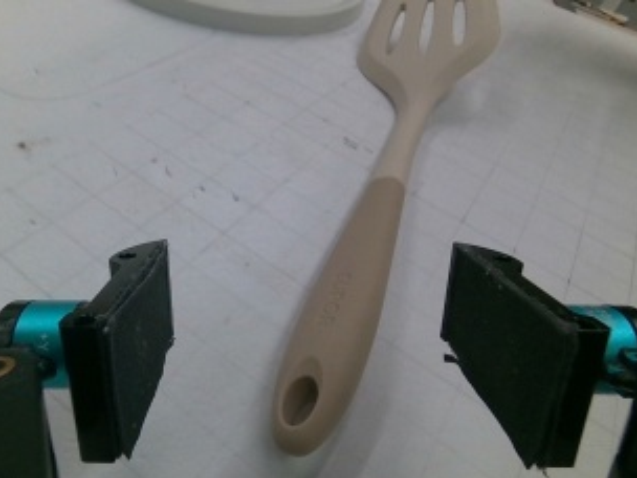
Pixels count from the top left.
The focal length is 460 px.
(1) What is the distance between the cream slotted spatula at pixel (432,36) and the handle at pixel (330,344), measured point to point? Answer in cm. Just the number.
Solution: 21.3
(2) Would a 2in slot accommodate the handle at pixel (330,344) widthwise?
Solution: yes
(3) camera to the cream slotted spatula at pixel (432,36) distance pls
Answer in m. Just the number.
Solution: 0.259
